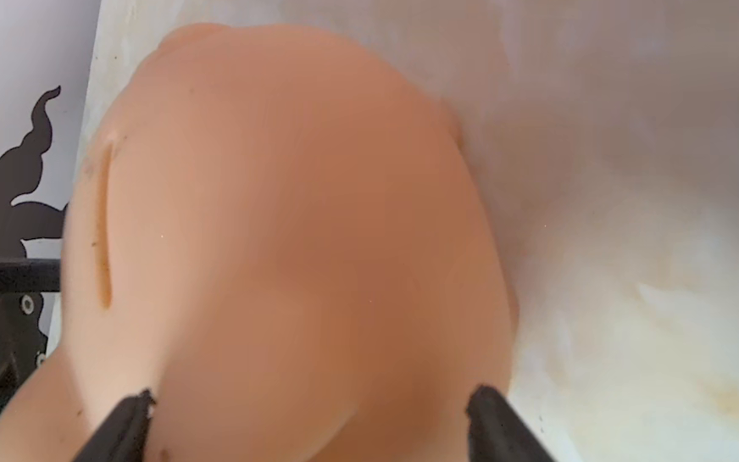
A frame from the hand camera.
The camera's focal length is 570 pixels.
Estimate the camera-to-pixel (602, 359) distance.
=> 0.155 m
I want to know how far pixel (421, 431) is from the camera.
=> 0.106 m
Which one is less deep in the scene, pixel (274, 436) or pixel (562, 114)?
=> pixel (274, 436)
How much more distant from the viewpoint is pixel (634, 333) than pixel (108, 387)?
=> 0.043 m
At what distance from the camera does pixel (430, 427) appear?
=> 0.107 m
